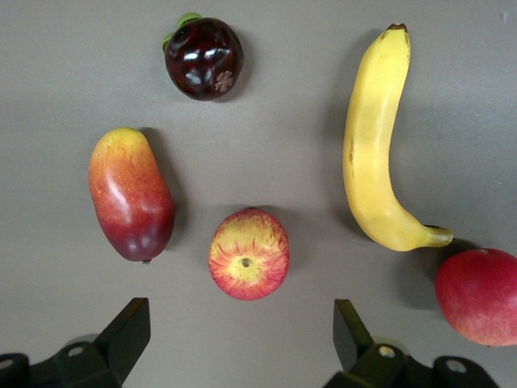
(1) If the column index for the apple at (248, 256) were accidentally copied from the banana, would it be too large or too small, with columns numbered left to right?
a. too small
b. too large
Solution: b
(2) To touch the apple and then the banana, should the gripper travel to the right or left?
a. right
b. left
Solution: a
